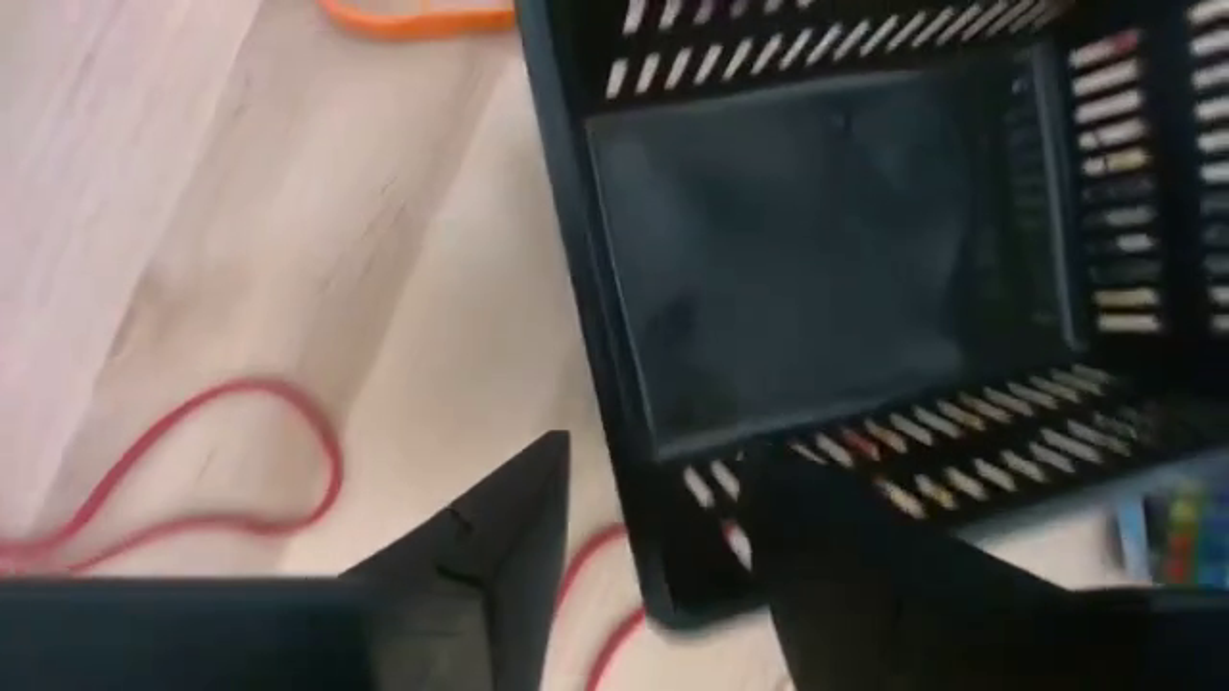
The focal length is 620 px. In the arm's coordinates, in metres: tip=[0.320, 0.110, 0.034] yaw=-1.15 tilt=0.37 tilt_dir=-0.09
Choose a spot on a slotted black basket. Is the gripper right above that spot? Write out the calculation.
Slotted black basket: at (893, 198)
Where the gripper would land: (621, 420)
Error right in the picture ~ 0.073 m
Error up in the picture ~ 0.056 m
Picture right, in the arm's axes = (cos(yaw), sin(yaw)) = (cos(-1.15), sin(-1.15)) = (0.408, -0.913)
Picture up, in the arm's axes = (-sin(yaw), cos(yaw)) = (0.913, 0.408)
Move = error right * picture right + error up * picture up = 0.073 * (0.408, -0.913) + 0.056 * (0.913, 0.408) = (0.081, -0.044) m
Target = tip + move = (0.320, 0.110) + (0.081, -0.044) = (0.401, 0.066) m
Distance to move = sqrt(0.081**2 + (-0.044)**2) = 0.092 m
Lined up (within 0.02 m)? 0.092 >= 0.02, so no
